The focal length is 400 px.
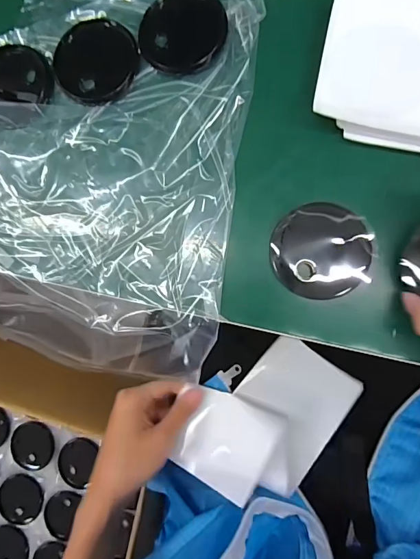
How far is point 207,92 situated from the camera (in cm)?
33.3

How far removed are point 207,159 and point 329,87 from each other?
0.113 meters

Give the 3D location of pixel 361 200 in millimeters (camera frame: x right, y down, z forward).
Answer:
(127, -67, 334)

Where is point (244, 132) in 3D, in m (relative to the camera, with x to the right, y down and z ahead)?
(0.029, -0.124, 0.328)

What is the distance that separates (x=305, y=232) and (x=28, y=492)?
2.126 ft

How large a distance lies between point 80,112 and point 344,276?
10.65 inches

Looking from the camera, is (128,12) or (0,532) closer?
(128,12)

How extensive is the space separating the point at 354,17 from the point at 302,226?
0.170m

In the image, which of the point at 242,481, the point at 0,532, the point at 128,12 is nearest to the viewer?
the point at 128,12

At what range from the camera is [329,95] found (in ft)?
1.021

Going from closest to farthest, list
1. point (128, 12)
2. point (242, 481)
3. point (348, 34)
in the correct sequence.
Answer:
1. point (348, 34)
2. point (128, 12)
3. point (242, 481)

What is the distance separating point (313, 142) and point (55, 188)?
229 millimetres

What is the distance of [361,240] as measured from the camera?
1.052 ft

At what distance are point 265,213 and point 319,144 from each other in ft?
0.237

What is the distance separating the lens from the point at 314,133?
0.325 metres

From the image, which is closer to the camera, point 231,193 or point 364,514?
point 231,193

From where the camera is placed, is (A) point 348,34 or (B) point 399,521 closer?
(A) point 348,34

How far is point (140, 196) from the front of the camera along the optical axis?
1.125 feet

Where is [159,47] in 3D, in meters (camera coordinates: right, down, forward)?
(-0.044, -0.206, 0.340)

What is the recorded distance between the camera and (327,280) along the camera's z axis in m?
0.325

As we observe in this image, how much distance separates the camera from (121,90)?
343 millimetres

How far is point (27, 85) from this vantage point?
358 mm

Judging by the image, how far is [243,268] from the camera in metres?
0.340
